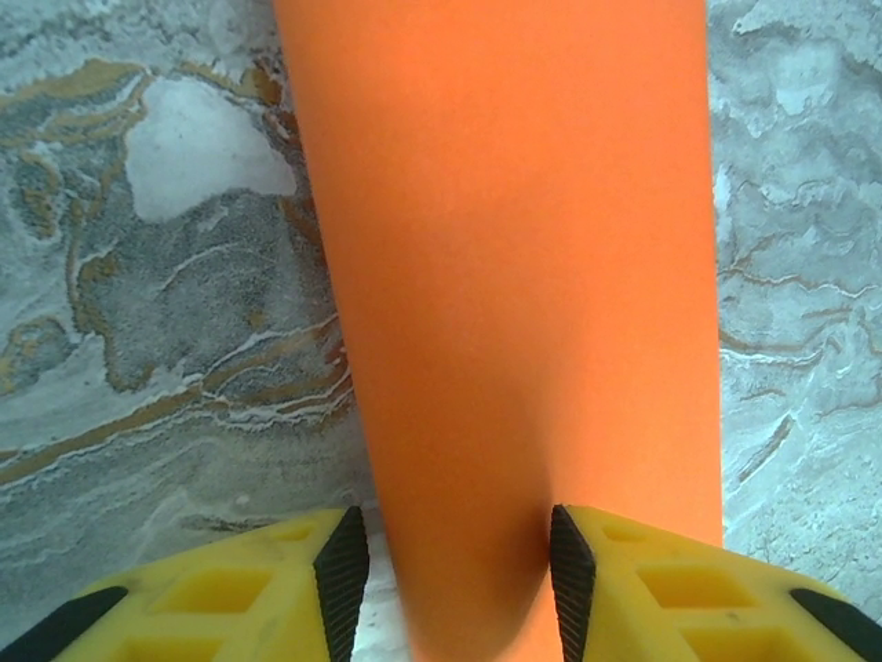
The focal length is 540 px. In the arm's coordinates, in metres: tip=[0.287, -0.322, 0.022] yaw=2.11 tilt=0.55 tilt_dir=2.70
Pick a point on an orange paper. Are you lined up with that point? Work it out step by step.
Orange paper: at (510, 152)
Where the gripper would land: (455, 535)
Gap right in the image ≈ 0.009 m
Gap up in the image ≈ 0.063 m
Image right, in the arm's axes = (cos(yaw), sin(yaw)) = (cos(2.11), sin(2.11)) = (-0.513, 0.858)
Image up, in the arm's axes = (-sin(yaw), cos(yaw)) = (-0.858, -0.513)
Move = gap right · image right + gap up · image up = 0.009 · (-0.513, 0.858) + 0.063 · (-0.858, -0.513) = (-0.059, -0.025) m
Goal = tip + move = (0.287, -0.322) + (-0.059, -0.025) = (0.228, -0.347) m
Distance to move = √((-0.059)² + (-0.025)²) = 0.064 m
Lined up (within 0.02 m)? 0.064 ≥ 0.02, so no
